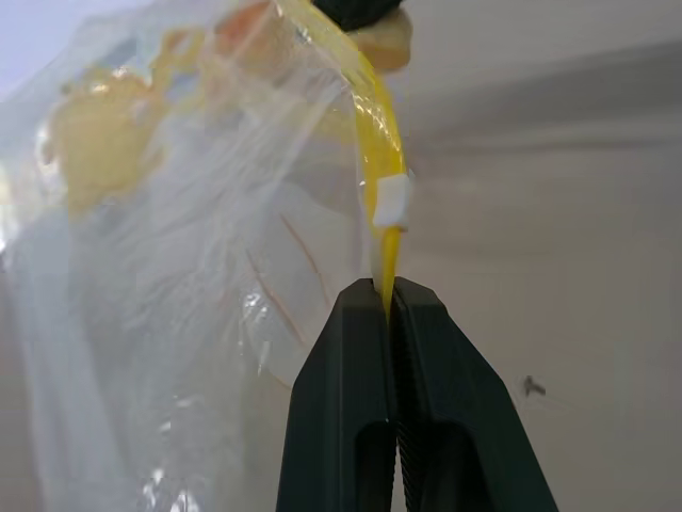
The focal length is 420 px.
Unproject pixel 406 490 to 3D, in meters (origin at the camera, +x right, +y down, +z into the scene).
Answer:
(0.012, 0.041, 0.075)

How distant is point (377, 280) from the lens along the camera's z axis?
0.086 metres

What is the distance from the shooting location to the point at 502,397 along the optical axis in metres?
0.064

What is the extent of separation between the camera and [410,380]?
0.067 metres

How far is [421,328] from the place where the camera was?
0.236ft

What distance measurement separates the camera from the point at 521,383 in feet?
0.485

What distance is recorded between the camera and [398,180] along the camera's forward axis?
0.088 m

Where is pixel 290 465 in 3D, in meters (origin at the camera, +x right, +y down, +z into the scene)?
(-0.007, 0.028, 0.058)

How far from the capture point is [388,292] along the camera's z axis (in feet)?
0.277

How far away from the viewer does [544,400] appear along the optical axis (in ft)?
0.461

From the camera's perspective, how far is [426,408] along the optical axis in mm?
61
